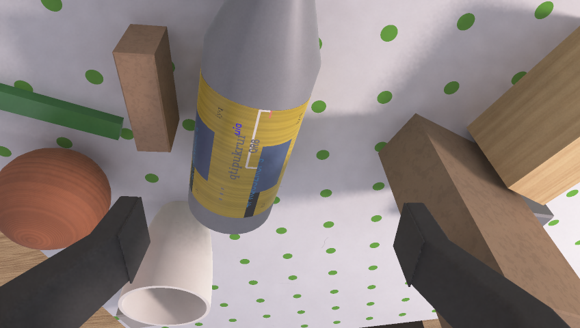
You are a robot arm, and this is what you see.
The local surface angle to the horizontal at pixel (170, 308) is 88 deg.
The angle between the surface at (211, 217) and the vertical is 66 deg.
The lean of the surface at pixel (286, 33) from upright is 62 deg.
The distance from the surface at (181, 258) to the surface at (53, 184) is 0.078 meters.
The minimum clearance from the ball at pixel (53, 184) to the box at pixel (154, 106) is 0.036 meters.
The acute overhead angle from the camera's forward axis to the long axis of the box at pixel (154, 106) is 10 deg.
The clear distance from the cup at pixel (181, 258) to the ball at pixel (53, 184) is 0.027 meters.
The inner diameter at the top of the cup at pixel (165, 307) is 0.048 meters.
